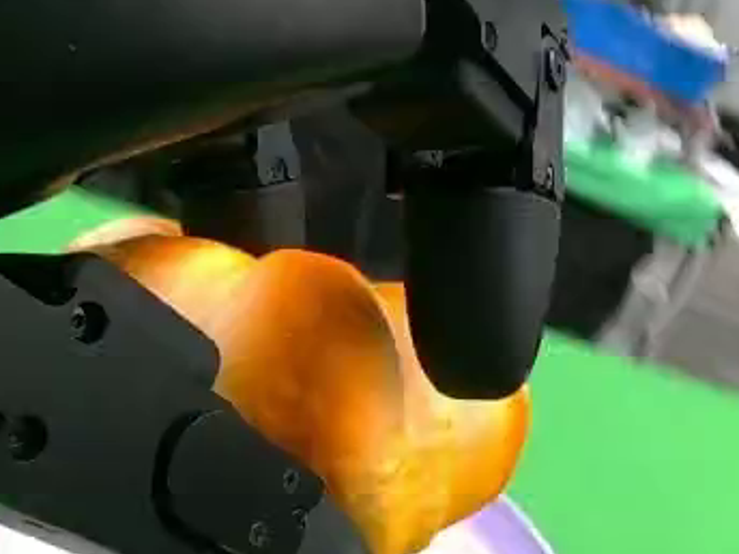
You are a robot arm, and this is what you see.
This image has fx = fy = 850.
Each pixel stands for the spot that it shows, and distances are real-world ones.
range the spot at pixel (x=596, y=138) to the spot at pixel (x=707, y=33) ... 230 mm
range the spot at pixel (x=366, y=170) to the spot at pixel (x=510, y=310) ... 887 mm
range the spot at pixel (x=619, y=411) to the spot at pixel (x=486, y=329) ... 431 mm
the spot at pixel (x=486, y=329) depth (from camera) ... 131 mm
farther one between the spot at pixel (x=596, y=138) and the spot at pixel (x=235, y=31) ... The spot at pixel (x=596, y=138)
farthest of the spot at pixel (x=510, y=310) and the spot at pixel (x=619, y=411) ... The spot at pixel (x=619, y=411)
